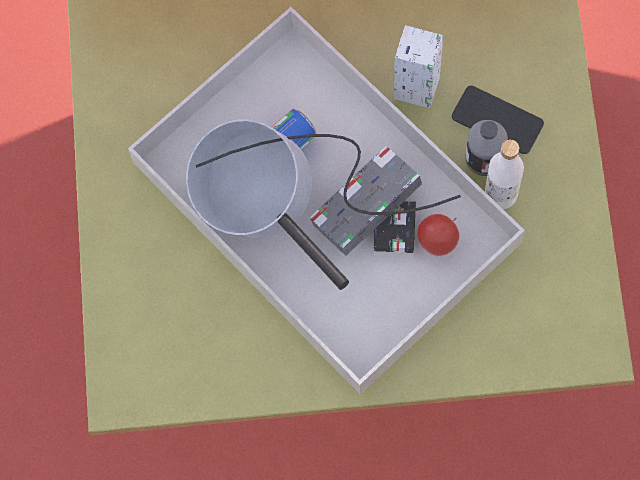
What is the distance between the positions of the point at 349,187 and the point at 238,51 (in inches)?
14.26

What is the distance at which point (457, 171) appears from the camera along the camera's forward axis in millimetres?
3086

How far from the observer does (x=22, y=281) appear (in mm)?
3848

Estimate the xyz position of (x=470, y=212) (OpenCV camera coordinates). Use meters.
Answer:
(0.271, -0.050, 3.132)

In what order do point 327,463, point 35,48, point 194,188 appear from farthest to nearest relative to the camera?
point 35,48 > point 327,463 > point 194,188

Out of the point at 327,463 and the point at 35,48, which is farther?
the point at 35,48

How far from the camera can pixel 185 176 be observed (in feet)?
10.40

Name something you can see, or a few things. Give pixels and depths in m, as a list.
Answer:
- bottle (484, 145): 3.049 m
- box (397, 231): 3.100 m

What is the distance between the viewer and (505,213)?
3054 millimetres

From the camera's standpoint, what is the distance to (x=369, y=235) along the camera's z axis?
312.5 cm

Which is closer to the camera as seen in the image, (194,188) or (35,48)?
(194,188)

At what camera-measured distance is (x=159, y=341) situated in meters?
3.08

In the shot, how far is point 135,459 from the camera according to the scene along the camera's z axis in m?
3.72

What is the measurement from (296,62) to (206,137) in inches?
12.00

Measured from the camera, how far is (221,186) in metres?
3.12

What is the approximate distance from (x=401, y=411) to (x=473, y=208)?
0.74 metres

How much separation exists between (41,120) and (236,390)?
46.00 inches

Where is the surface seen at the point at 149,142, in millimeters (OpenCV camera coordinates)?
(-309, -177, 3152)
